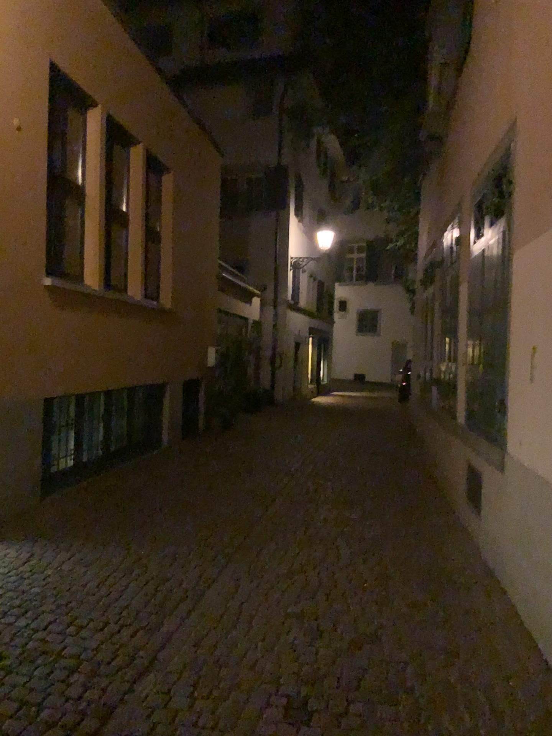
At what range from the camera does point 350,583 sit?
4023mm

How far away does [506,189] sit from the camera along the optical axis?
4121mm

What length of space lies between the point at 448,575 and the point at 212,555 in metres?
1.69

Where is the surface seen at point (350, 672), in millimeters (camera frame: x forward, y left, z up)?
(2934, -363, -1498)

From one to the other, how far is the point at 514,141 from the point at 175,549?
146 inches

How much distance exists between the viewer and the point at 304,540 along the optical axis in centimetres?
491

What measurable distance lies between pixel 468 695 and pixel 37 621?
2262mm

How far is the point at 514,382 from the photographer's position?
3908mm

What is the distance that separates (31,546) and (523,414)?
349 cm

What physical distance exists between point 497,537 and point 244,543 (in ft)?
6.25

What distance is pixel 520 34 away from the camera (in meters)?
3.78

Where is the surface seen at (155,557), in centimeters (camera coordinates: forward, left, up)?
(445, 87, -144)

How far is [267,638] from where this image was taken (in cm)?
328

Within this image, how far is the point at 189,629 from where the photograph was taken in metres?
3.37

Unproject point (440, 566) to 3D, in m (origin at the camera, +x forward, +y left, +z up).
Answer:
(4.30, -1.16, -1.45)

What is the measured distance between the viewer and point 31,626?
3299 mm

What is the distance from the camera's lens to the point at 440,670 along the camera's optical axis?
296cm
